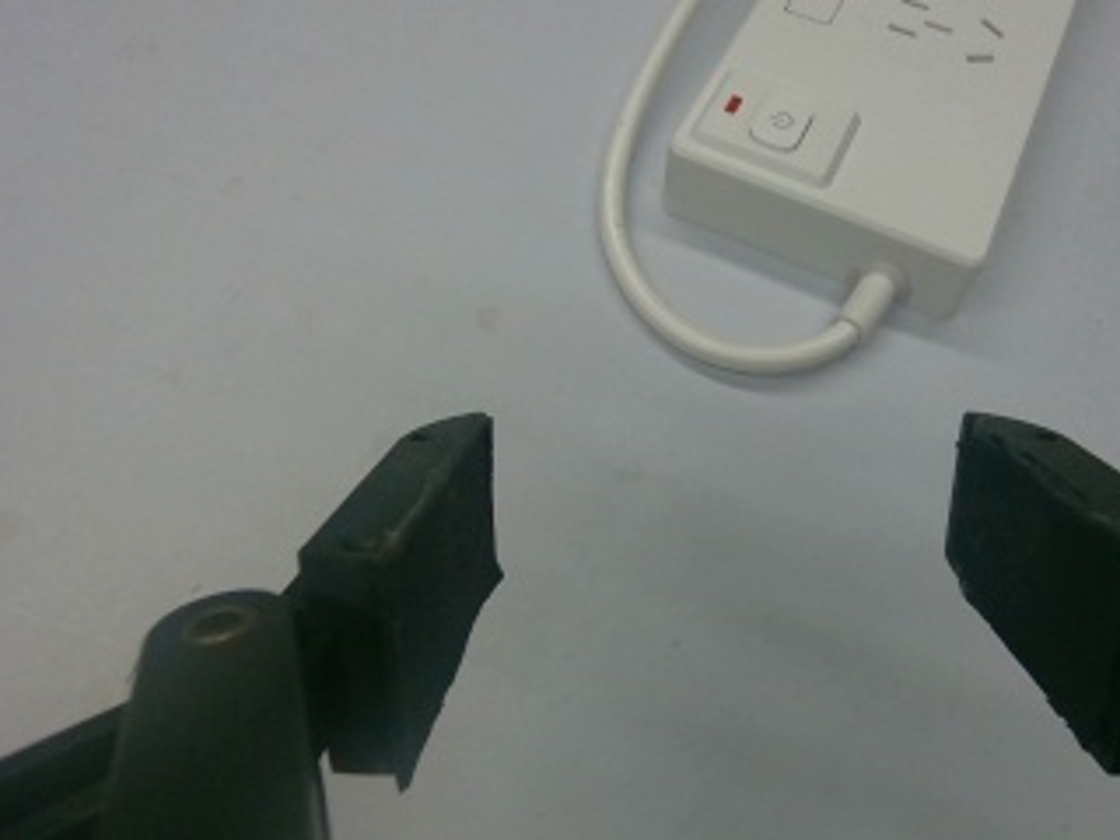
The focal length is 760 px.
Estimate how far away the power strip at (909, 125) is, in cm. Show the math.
True span ≈ 8.3 cm
Opposite edges: (723, 62), (1017, 163)
Span in pixels = √((1017 - 723)² + (163 - 62)²) = 311 px
Distance = focal length × true span / span in pixels = 760 × 8.3 / 311 = 20.3 cm
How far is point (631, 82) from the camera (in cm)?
24.0
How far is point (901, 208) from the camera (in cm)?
19.1
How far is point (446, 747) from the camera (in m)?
0.157
